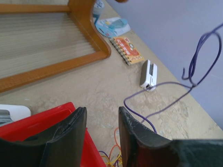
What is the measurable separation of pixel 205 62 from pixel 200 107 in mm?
158

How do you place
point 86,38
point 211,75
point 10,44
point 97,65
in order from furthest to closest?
point 211,75 > point 86,38 > point 97,65 > point 10,44

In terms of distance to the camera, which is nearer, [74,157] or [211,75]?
[74,157]

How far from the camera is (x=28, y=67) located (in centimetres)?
28.4

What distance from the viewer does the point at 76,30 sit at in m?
0.41

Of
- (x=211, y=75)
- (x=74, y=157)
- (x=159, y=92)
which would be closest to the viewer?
(x=74, y=157)

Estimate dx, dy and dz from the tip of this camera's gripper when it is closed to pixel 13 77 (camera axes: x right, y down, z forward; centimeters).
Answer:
(-14.7, -3.6, 8.8)

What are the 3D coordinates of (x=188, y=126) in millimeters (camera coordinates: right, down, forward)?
(220, 125, 430)

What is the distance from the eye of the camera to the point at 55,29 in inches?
14.56

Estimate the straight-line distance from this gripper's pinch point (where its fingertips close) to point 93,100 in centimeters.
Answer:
17.3

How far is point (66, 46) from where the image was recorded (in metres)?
0.36

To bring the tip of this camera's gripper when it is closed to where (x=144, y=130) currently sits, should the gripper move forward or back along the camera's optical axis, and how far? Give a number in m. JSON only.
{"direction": "back", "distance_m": 0.062}

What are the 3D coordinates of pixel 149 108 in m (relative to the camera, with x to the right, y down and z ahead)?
(0.098, 0.065, 0.390)

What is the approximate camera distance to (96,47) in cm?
39.4

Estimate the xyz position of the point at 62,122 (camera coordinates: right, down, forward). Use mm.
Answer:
(-33, 26, 99)

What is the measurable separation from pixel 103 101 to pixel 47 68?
0.433 ft

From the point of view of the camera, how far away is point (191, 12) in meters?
0.48

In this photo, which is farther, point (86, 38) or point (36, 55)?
point (86, 38)

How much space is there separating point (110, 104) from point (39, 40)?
213 millimetres

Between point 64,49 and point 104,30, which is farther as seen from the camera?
point 104,30

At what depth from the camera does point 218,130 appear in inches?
19.65

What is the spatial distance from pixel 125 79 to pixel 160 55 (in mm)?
254

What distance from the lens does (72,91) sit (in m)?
0.30

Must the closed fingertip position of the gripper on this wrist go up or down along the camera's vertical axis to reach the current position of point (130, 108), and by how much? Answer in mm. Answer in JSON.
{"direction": "down", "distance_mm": 32}

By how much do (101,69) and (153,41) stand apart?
11.95 inches

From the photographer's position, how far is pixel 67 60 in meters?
0.34

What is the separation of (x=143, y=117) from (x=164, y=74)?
0.21m
